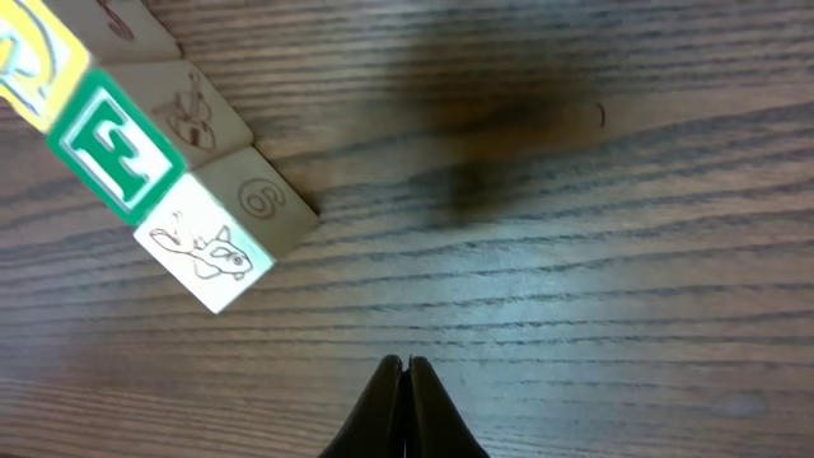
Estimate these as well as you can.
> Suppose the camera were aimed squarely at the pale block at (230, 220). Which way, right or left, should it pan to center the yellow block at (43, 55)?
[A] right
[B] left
[B] left
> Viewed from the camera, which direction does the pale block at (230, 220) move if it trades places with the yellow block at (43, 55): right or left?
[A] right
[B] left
[B] left
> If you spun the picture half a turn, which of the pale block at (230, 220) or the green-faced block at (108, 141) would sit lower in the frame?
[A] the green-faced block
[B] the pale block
[A] the green-faced block
